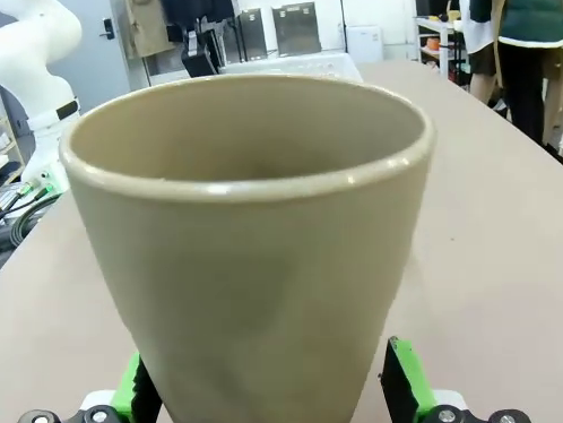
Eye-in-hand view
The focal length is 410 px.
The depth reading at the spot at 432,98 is 58.6cm.
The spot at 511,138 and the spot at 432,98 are 17.9cm apart.
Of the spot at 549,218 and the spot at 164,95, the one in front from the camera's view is the spot at 164,95.
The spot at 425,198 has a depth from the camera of 35.0cm.
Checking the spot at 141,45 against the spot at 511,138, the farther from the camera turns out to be the spot at 141,45.
